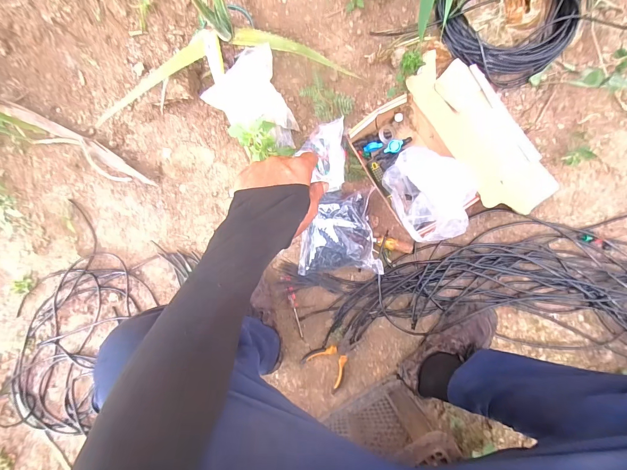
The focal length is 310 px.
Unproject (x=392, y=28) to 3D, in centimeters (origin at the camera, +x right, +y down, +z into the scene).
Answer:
(21.0, -55.2, 81.9)

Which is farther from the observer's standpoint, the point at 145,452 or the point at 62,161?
the point at 62,161

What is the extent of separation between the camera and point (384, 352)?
28.89 inches

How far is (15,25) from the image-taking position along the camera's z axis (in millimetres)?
763

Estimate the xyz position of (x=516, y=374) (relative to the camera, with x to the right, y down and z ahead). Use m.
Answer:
(0.362, 0.249, 0.548)

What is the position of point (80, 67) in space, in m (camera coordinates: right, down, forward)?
(-0.633, -0.454, 0.831)

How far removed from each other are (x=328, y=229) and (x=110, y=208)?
1.831ft

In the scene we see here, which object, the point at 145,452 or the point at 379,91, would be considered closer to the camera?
the point at 145,452

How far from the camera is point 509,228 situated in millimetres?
743

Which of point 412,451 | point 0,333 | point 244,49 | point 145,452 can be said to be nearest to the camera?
point 145,452

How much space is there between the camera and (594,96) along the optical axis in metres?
0.754

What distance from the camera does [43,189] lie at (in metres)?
0.796

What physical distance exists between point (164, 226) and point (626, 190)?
3.728 ft

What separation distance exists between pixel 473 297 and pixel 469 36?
0.630 meters

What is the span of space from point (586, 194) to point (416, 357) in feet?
1.873

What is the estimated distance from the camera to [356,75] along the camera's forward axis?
2.610 ft

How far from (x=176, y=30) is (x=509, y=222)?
3.248 feet

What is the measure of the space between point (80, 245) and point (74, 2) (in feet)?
2.013

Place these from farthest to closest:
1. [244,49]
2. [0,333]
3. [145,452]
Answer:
[0,333] > [244,49] > [145,452]

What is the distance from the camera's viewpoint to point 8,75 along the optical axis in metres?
0.827

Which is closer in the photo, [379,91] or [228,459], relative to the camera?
[228,459]

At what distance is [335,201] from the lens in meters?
0.718

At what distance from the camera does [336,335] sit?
0.743 meters
